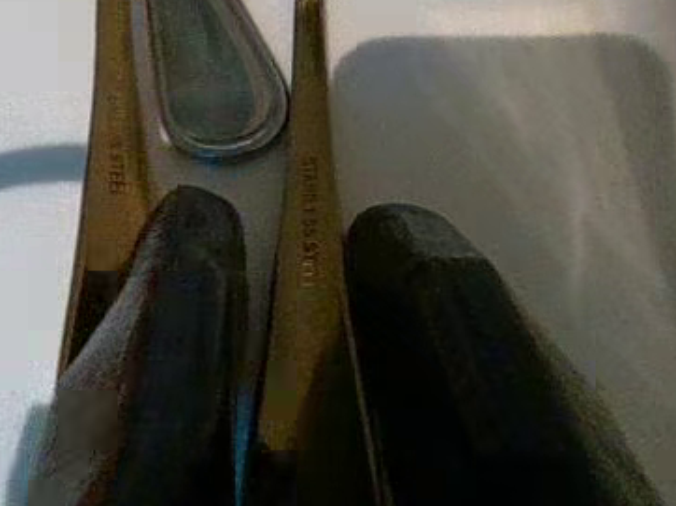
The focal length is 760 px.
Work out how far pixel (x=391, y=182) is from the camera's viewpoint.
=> Around 0.112 m
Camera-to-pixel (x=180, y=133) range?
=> Around 0.111 m
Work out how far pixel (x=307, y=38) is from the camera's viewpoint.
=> Around 0.117 m
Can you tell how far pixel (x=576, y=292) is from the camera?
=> Around 0.107 m
